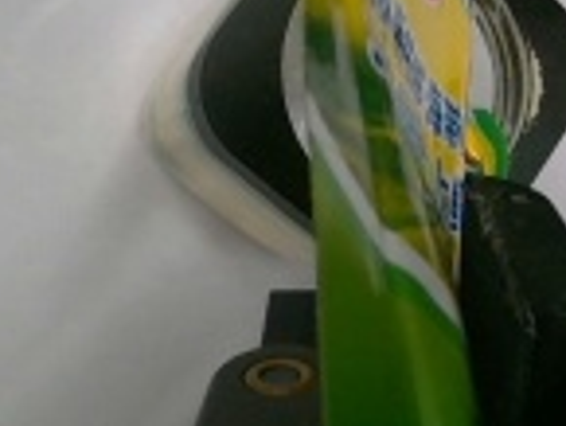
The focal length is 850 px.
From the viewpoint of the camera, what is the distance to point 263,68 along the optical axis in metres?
0.167

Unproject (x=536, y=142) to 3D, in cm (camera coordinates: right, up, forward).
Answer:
(5.6, 1.6, 18.4)

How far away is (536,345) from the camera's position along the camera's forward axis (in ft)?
0.246

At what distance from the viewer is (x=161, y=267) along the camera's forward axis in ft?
0.801

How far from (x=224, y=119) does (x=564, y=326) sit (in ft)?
0.333

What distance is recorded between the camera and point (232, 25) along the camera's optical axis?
16.6 centimetres

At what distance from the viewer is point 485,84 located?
0.186 m

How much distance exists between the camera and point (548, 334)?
0.075 meters

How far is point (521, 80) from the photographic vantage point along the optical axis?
0.605 feet

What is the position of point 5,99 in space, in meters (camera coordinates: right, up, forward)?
(-0.073, 0.030, 0.230)

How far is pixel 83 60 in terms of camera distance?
0.236 meters

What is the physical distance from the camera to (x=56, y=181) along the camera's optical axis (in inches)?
9.25

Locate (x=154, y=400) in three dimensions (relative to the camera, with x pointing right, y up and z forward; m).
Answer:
(-0.036, -0.054, 0.245)
